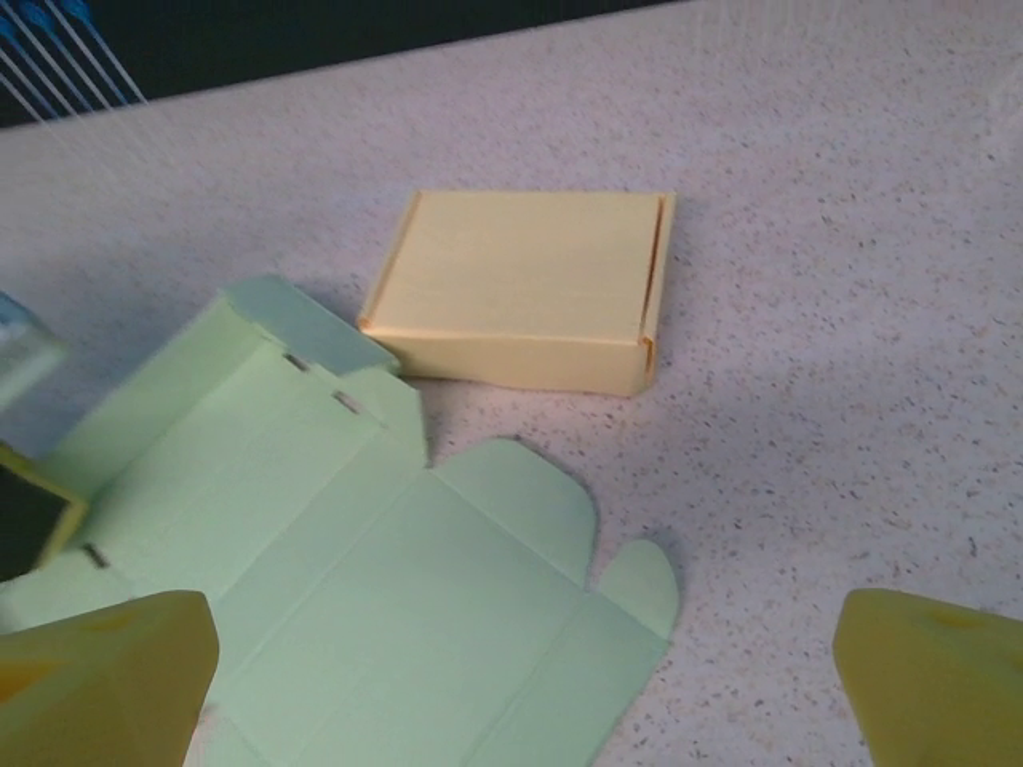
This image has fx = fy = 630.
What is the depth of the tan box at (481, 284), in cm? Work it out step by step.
Actual size ~ 14.9 cm
Edges: (380, 278), (661, 295)
Apparent size = sqrt((661 - 380)**2 + (295 - 278)**2) = 282 px
Distance from the camera = focal length * actual size / apparent size = 630 * 14.9 / 282 = 33.3 cm
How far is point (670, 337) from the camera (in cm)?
33.6
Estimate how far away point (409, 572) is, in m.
0.29
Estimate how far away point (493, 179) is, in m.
0.43
